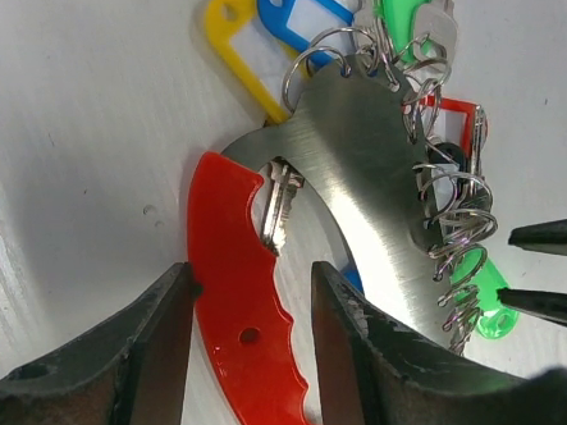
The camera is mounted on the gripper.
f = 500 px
From where this photo was taken, how far away is the point at (307, 304) (mm)?
about 170 millimetres

I want to know how far the point at (517, 215) is from the camera. [mm]
about 205 millimetres

I'd like the distance from the camera to the point at (191, 419). [mm]
about 158 millimetres

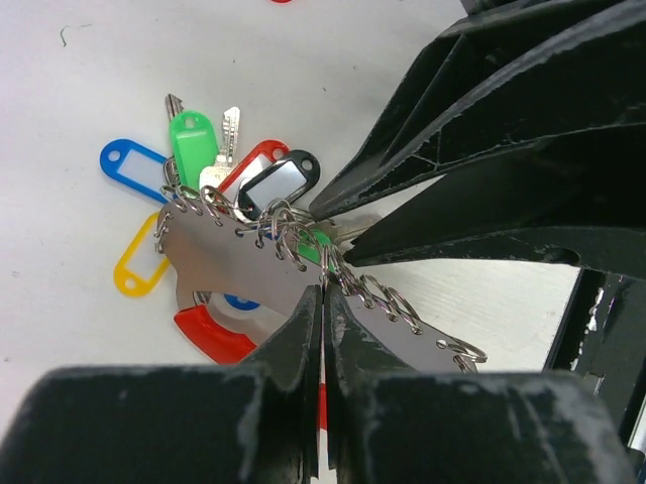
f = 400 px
From where this photo was taken, how far away is the point at (267, 202) (mm)?
about 201 millimetres

I want to know how far the point at (536, 91) is from the camera. [mm]
about 81 millimetres

I'd like the distance from the camera to the point at (622, 230). [mm]
about 91 millimetres

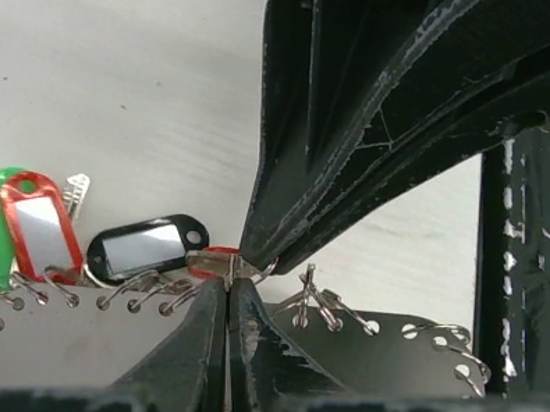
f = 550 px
From where this photo was taken, how far away is the point at (107, 316) (mm)?
about 157 millimetres

I want to know how far the point at (495, 138) is from the camera. [mm]
about 121 millimetres

I'd like the distance from the camera to the point at (165, 294). [mm]
about 159 millimetres

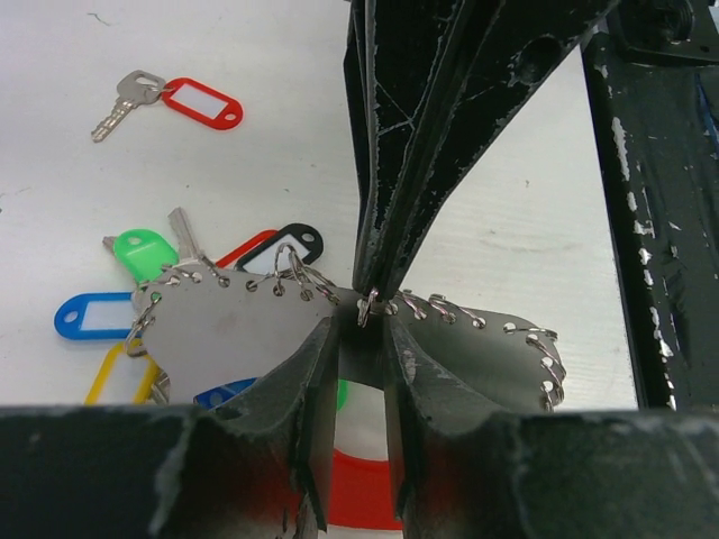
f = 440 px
From where this photo was taken, how far away is the point at (674, 330) (mm)?
about 208 millimetres

I want to know how far the point at (149, 101) is from the camera. [mm]
about 241 millimetres

I'd like the distance from the camera to the point at (108, 51). [mm]
about 255 millimetres

